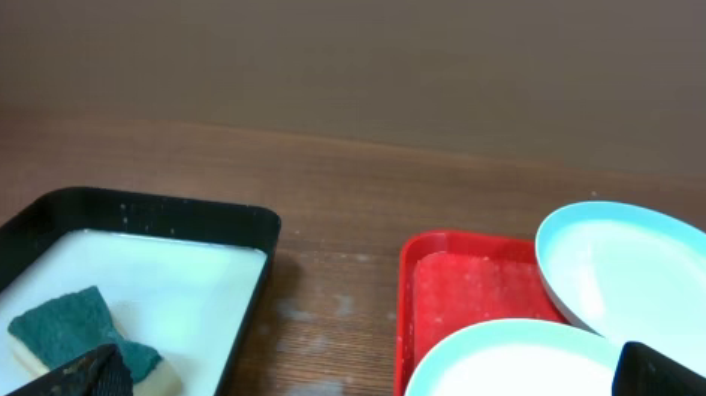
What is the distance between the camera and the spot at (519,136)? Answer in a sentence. Its depth is about 591 mm.
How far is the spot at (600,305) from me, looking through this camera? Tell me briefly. Estimated at 366 mm.
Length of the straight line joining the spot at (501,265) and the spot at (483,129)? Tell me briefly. approx 235 mm
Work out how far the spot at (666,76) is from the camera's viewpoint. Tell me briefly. 538 mm from the camera.
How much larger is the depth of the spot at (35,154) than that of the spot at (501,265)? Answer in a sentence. Depth difference is 106 mm.
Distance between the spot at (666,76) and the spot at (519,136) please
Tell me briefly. approx 174 mm
